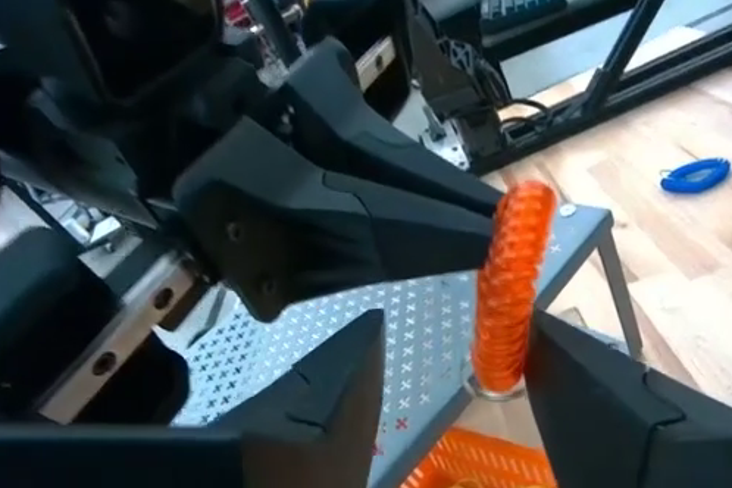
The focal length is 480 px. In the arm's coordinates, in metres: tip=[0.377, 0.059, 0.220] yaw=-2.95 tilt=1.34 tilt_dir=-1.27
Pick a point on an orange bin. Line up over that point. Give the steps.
Orange bin: at (471, 456)
Going straight down, the gripper lands: below the image
Offset right in the image ≈ -0.062 m
Offset up in the image ≈ 0.088 m
Image right, in the arm's axes = (cos(yaw), sin(yaw)) = (cos(-2.95), sin(-2.95)) = (-0.982, -0.190)
Image up, in the arm's axes = (-sin(yaw), cos(yaw)) = (0.190, -0.982)
Move = offset right × image right + offset up × image up = -0.062 × (-0.982, -0.190) + 0.088 × (0.190, -0.982) = (0.078, -0.075) m
New position = tip + move = (0.377, 0.059) + (0.078, -0.075) = (0.455, -0.016) m
Distance to move = √(0.078² + (-0.075)²) = 0.108 m
Lined up before moving (within 0.02 m)? 0.108 ≥ 0.02, so no
